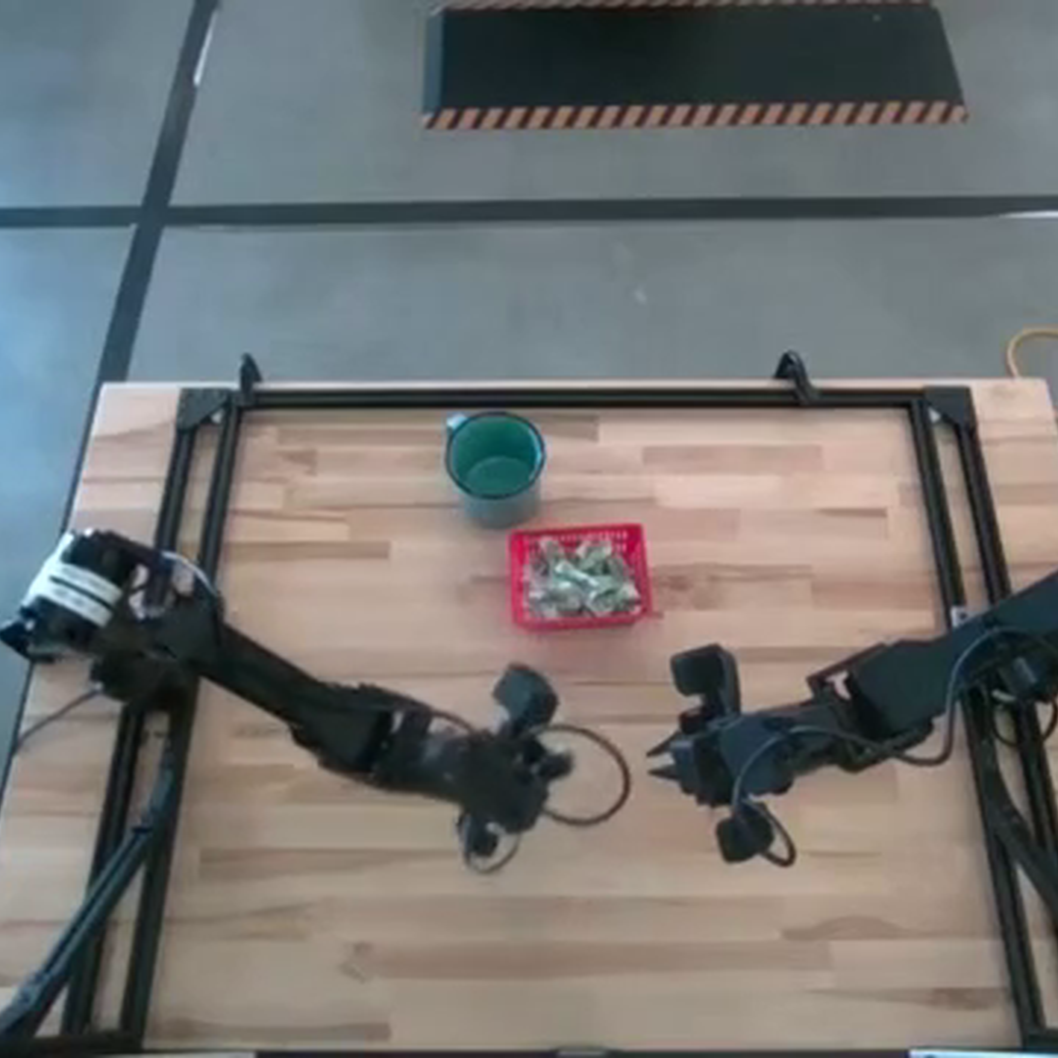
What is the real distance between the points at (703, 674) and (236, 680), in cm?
39.1
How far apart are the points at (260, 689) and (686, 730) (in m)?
0.368
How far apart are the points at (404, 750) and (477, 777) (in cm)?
7.1
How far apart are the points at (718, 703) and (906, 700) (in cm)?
17.8
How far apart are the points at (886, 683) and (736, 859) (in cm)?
21.0
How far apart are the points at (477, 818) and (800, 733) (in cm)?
36.0
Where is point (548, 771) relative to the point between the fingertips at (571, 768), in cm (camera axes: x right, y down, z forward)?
-2.4, -0.2, -2.1
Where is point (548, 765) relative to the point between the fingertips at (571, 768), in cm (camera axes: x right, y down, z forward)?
-2.4, -1.2, -3.5
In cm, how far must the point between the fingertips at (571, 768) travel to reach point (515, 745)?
9.3
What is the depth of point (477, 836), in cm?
89.8
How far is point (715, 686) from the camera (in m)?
0.834
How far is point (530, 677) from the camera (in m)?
0.892
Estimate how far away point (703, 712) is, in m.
0.832
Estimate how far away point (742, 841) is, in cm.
80.4
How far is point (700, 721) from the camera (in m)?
0.828
